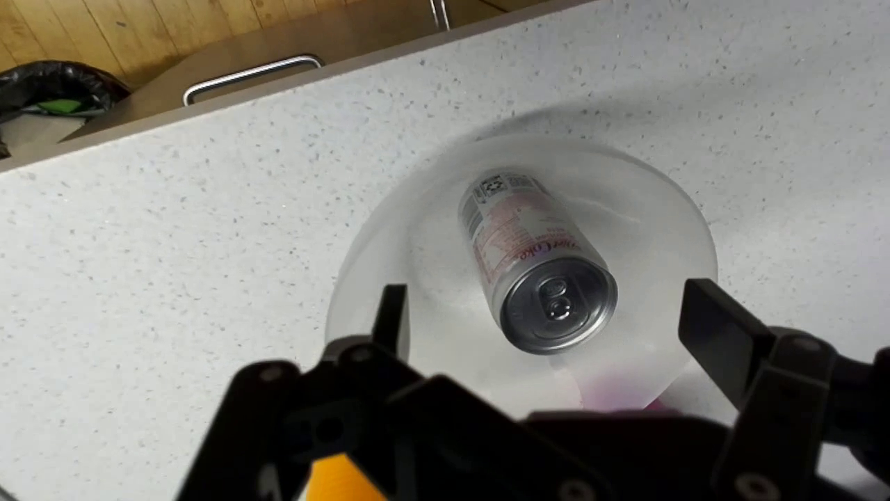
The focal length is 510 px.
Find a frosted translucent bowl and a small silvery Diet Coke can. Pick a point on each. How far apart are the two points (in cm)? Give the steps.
Frosted translucent bowl: at (369, 257), depth ≈ 23.3 cm
Small silvery Diet Coke can: at (535, 257), depth ≈ 21.4 cm
Difference across the image ≈ 7.3 cm
Depth difference = 23.3 - 21.4 = 1.9 cm
Total distance = √(difference across the image² + depth difference²) = √(7.3² + 1.9²) = 7.5 cm
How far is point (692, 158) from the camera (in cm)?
32.0
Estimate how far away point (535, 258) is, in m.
0.214
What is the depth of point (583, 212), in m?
0.263
